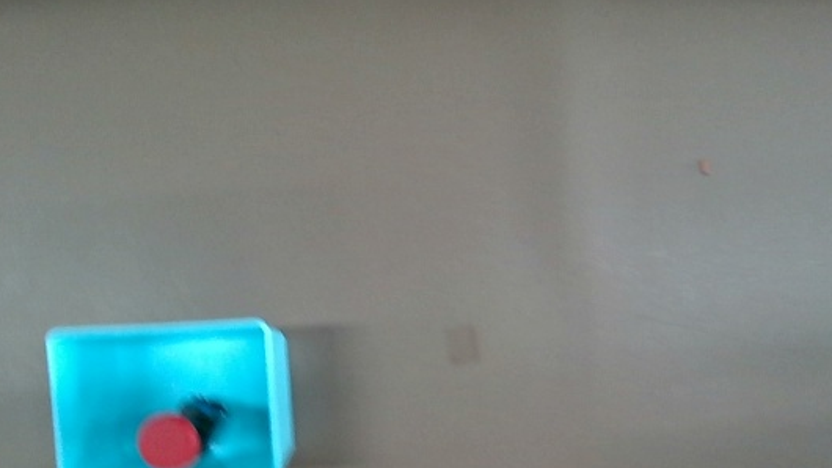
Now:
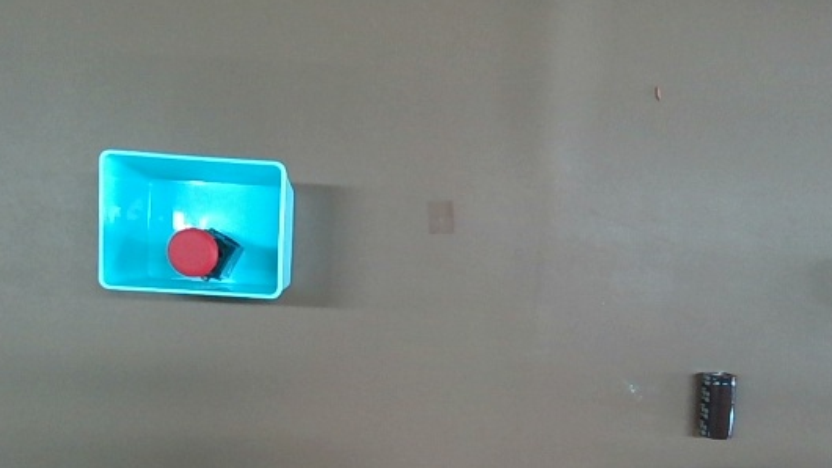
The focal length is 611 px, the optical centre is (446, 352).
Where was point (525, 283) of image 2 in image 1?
[571, 411]
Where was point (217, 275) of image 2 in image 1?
[204, 451]
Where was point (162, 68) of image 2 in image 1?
[118, 214]
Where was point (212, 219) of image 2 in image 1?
[194, 380]
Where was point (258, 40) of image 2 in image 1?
[225, 167]
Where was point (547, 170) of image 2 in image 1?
[582, 274]
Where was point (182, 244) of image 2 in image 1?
[155, 437]
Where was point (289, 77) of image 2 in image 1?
[266, 205]
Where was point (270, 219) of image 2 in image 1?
[258, 378]
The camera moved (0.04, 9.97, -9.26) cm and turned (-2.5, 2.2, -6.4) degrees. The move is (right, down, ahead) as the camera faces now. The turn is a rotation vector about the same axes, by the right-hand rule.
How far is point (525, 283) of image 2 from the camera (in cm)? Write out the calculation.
Match in image 1: (571, 411)
Lens distortion: small
Without the rotation = (571, 411) rotated by (2.5, -2.2, 6.4) degrees = (541, 396)
Disparity in y = 396 - 283 = 113 px
Pixels from centre = 396 - 352 = 44 px
Depth = (focal length * move down - pixels from centre * move ahead) / disparity = (611 * 9.97 - 44 * (-9.26)) / 113 = (6091.67 - (-407.44)) / 113 = 6499.11 / 113 = 57.5 cm
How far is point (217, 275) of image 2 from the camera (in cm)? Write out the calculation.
Match in image 1: (204, 451)
Lens distortion: small
Without the rotation = (204, 451) rotated by (2.5, -2.2, 6.4) degrees = (170, 396)
Disparity in y = 396 - 275 = 121 px
Pixels from centre = 396 - 352 = 44 px
Depth = (focal length * move down - pixels from centre * move ahead) / disparity = (611 * 9.97 - 44 * (-9.26)) / 121 = (6091.67 - (-407.44)) / 121 = 6499.11 / 121 = 53.7 cm
